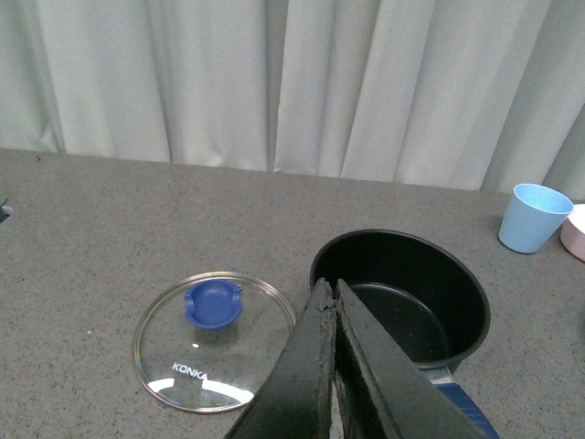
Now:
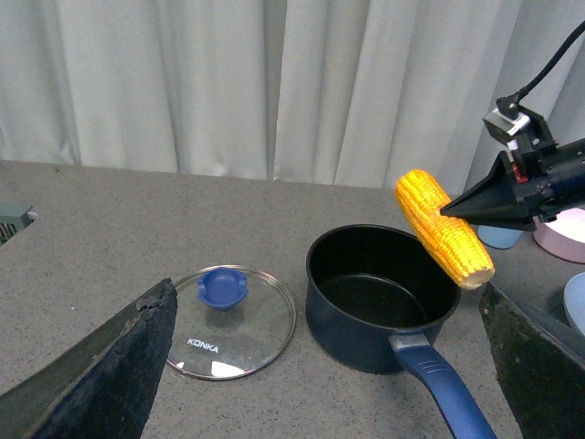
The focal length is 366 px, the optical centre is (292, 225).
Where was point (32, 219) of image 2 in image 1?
[7, 215]
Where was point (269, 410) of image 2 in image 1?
out of view
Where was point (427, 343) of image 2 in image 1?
[451, 379]
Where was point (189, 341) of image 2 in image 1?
[174, 366]
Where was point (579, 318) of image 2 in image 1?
out of view
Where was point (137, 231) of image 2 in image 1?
[122, 230]
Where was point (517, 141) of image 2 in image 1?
moved
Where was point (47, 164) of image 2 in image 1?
[27, 151]
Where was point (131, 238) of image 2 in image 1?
[115, 237]
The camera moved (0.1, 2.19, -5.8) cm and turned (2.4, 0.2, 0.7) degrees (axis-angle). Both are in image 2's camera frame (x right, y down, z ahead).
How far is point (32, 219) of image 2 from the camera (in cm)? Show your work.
In image 1: (7, 215)
Lens distortion: small
Corrected for the turn = (7, 215) rotated by (-2.4, -0.2, -0.7) degrees = (5, 234)
Parallax in x = 5 - 32 = -27 px
Pixels from centre = 5 - 292 = -287 px
Depth = (focal length * move right - pixels from centre * move ahead) / parallax = (366 * 0.1 - (-287) * (-5.8)) / (-27) = (36.6 - 1664.6) / (-27) = -1628 / (-27) = 60.3 cm
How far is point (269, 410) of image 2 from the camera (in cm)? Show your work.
In image 1: out of view, so can't triangulate
Estimated depth ~ 34.8 cm
